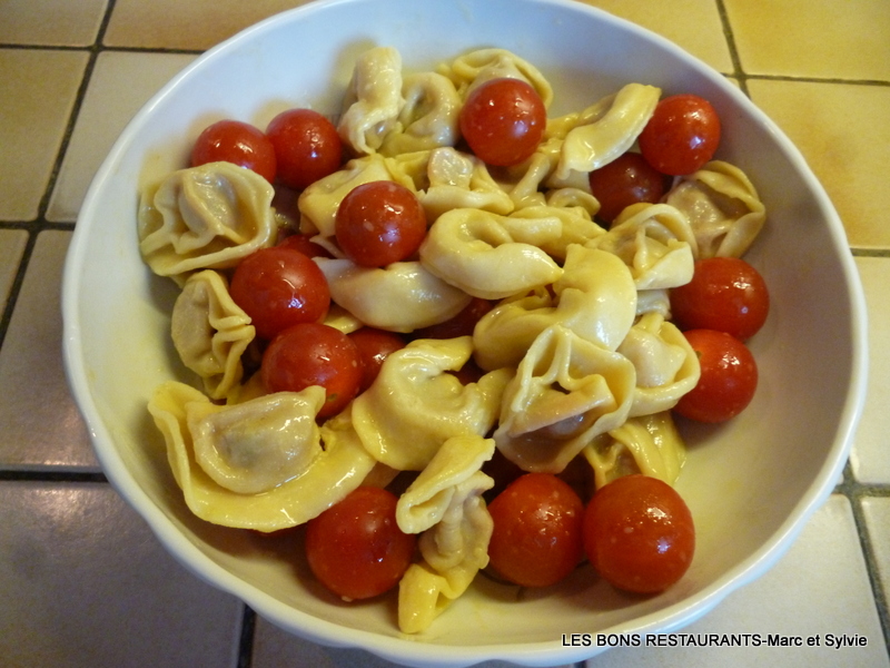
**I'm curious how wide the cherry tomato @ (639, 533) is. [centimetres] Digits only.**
2.7

